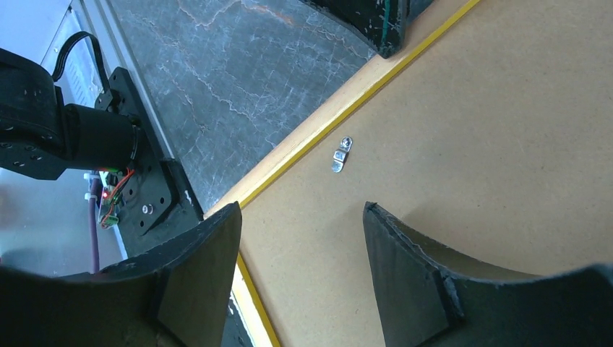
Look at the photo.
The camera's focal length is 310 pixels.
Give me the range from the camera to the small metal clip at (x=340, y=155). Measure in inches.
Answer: The small metal clip at (x=340, y=155) sits about 7.9 inches away.
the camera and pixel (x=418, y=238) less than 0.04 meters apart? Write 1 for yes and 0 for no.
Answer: 0
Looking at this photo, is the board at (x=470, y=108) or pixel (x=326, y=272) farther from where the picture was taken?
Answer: Pixel (x=326, y=272) is further.
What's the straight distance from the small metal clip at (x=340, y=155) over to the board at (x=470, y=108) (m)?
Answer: That's roughly 0.077 meters.
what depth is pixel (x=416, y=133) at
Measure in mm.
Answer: Roughly 177 millimeters.
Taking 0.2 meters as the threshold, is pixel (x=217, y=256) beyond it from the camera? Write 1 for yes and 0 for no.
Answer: 0
